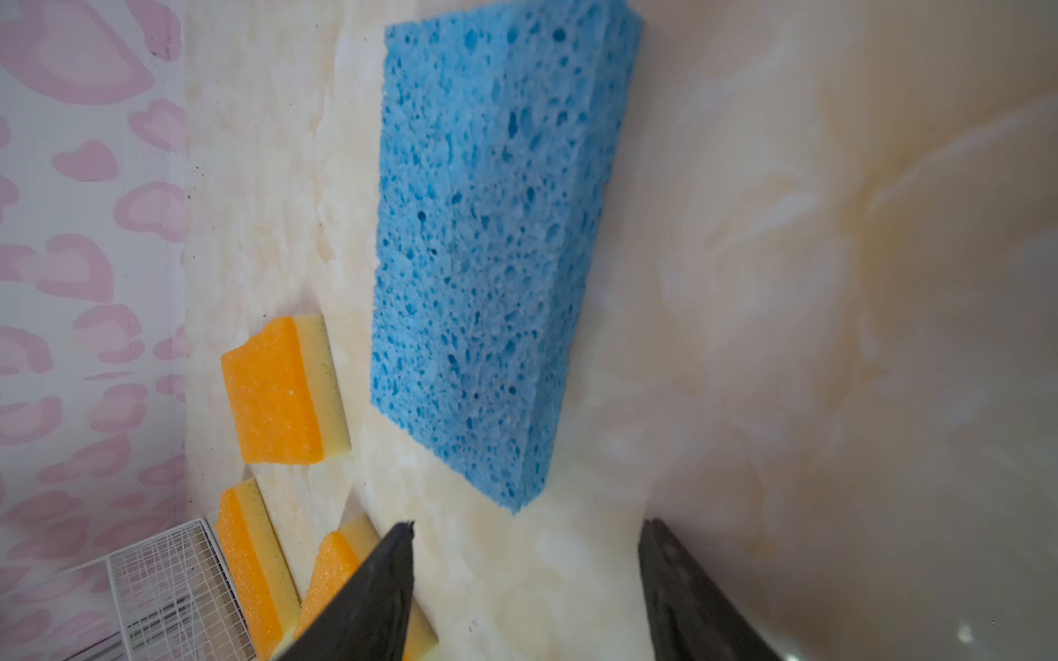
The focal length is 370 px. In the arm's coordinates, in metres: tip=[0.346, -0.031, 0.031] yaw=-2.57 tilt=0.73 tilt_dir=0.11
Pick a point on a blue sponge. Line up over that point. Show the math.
Blue sponge: pixel (486, 229)
Where the gripper would land: (568, 501)
Gap right in the picture ≈ -0.014 m
Gap up in the picture ≈ 0.074 m
Picture right, in the arm's axes = (cos(yaw), sin(yaw)) = (cos(-2.57), sin(-2.57)) = (-0.841, -0.541)
Picture up, in the arm's axes = (-sin(yaw), cos(yaw)) = (0.541, -0.841)
Move = gap right * picture right + gap up * picture up = -0.014 * (-0.841, -0.541) + 0.074 * (0.541, -0.841) = (0.052, -0.055) m
Target = tip + move = (0.346, -0.031) + (0.052, -0.055) = (0.398, -0.086) m
Distance to move = sqrt(0.052^2 + (-0.055)^2) = 0.076 m
Lined up already (within 0.02 m)? 0.076 >= 0.02, so no
